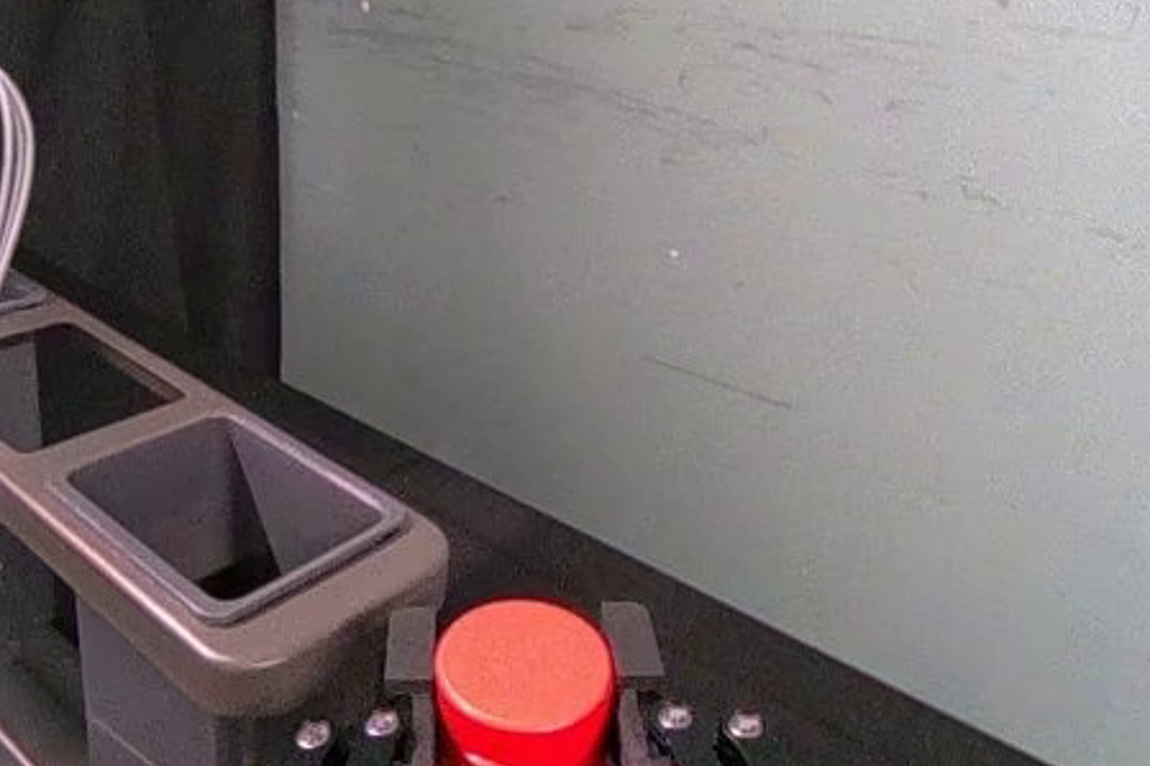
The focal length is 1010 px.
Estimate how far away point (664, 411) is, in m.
0.823
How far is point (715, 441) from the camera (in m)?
0.801
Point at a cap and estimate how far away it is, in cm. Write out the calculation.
Pixel: (521, 690)
Opposite edges: (436, 716), (613, 716)
Apparent size = 613 − 436 = 177 px
Real size ≈ 2.4 cm
Depth = focal length × real size / apparent size = 1010 × 2.4 / 177 = 13.7 cm
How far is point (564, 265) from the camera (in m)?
0.846
